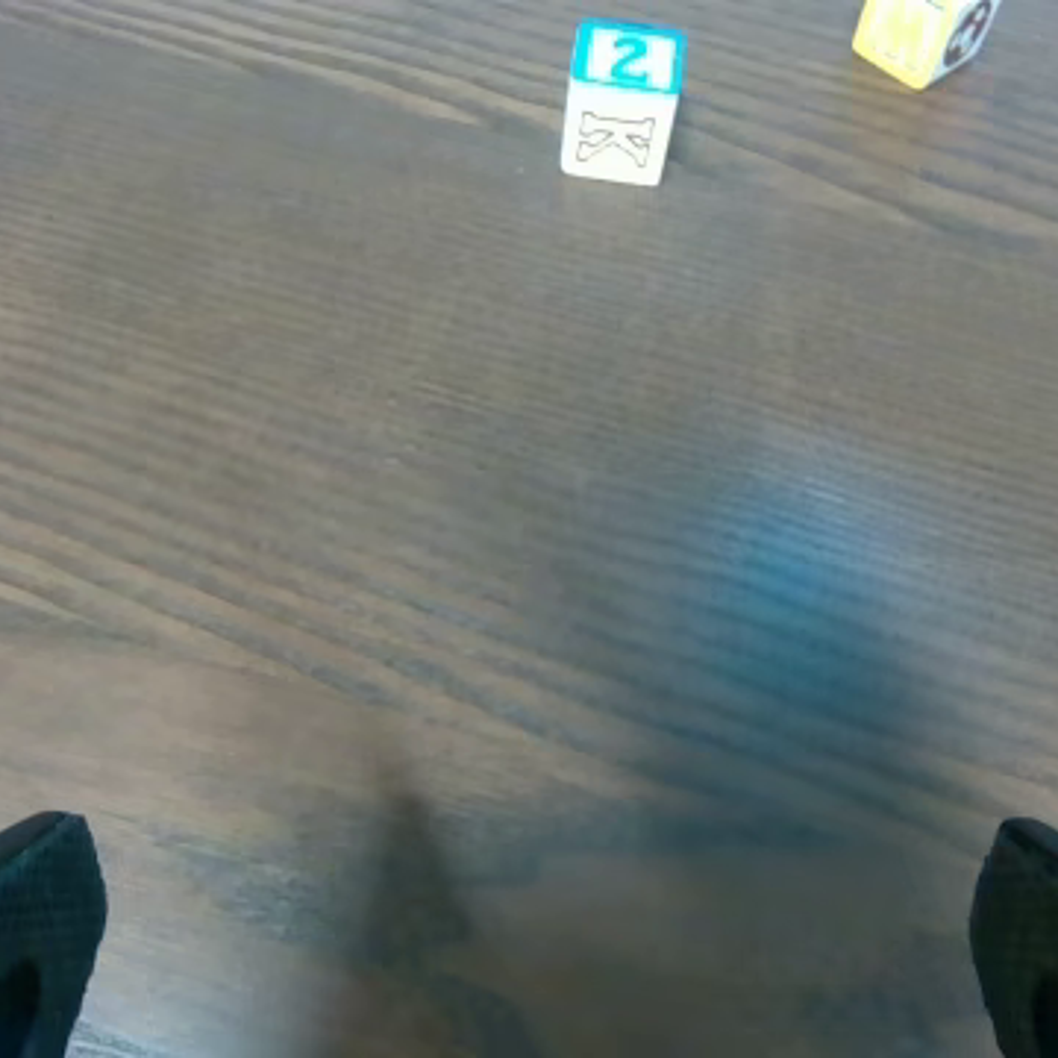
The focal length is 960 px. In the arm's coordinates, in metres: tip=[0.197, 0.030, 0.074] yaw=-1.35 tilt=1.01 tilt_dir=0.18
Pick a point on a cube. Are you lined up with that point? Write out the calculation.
Cube: pixel (912, 54)
Where the gripper would land if lowered vertically: (491, 974)
Gap right in the picture ≈ 0.126 m
Gap up in the picture ≈ 0.268 m
Picture right, in the arm's axes = (cos(yaw), sin(yaw)) = (cos(-1.35), sin(-1.35)) = (0.219, -0.976)
Picture up, in the arm's axes = (-sin(yaw), cos(yaw)) = (0.976, 0.219)
Move = gap right * picture right + gap up * picture up = 0.126 * (0.219, -0.976) + 0.268 * (0.976, 0.219) = (0.289, -0.064) m
New position = tip + move = (0.197, 0.030) + (0.289, -0.064) = (0.486, -0.034) m
Length of the move = sqrt(0.289^2 + (-0.064)^2) = 0.296 m
Lined up (within 0.02 m)? 0.296 >= 0.02, so no
